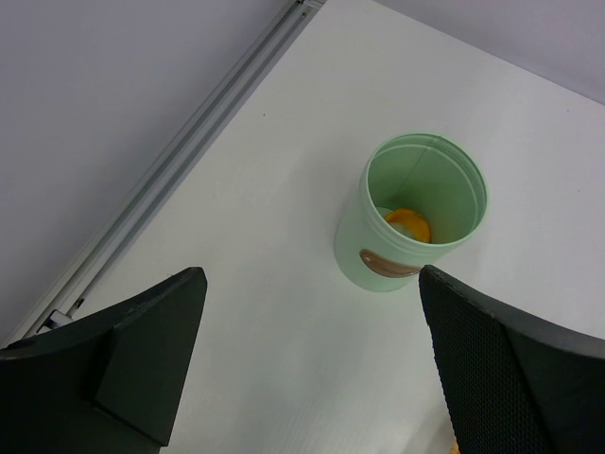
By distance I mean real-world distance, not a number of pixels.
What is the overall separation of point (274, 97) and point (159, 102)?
0.154 metres

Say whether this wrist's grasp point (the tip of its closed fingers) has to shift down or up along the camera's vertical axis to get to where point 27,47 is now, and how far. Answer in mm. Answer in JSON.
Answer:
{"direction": "up", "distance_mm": 159}

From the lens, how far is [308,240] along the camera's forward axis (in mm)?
437

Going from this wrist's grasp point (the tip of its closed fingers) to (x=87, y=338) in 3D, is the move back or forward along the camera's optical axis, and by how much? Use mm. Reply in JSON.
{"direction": "back", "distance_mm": 70}

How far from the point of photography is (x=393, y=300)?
1.368ft

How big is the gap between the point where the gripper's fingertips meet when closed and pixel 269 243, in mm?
285

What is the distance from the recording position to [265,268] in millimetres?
419

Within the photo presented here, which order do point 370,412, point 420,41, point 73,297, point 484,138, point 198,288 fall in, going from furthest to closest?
point 420,41, point 484,138, point 73,297, point 370,412, point 198,288

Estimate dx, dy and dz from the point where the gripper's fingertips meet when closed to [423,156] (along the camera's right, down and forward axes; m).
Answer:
(0.109, -0.086, 0.197)

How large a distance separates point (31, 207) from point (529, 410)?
0.427m

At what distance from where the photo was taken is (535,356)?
0.069 meters

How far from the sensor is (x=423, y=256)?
0.300 metres

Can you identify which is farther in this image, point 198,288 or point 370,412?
point 370,412

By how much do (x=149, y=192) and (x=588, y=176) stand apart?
59.2 centimetres

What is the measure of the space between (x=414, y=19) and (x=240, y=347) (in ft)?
1.906

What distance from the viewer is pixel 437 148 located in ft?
1.087

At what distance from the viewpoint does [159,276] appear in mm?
406

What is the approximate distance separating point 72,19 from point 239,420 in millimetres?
387

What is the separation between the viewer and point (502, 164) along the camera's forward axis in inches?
19.82

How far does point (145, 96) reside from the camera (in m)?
0.424

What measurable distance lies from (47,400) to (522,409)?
9.0 centimetres

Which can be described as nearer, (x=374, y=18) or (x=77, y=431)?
(x=77, y=431)

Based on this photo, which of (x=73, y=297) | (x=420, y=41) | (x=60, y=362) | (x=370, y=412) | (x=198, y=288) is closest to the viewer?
(x=60, y=362)

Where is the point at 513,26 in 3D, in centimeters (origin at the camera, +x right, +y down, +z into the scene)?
(31.2, -30.3, 55.1)

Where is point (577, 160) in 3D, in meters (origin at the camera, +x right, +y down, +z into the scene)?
(0.382, -0.095, 0.517)

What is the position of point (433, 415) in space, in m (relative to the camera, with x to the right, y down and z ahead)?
(0.128, 0.192, 0.373)

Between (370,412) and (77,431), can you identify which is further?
(370,412)
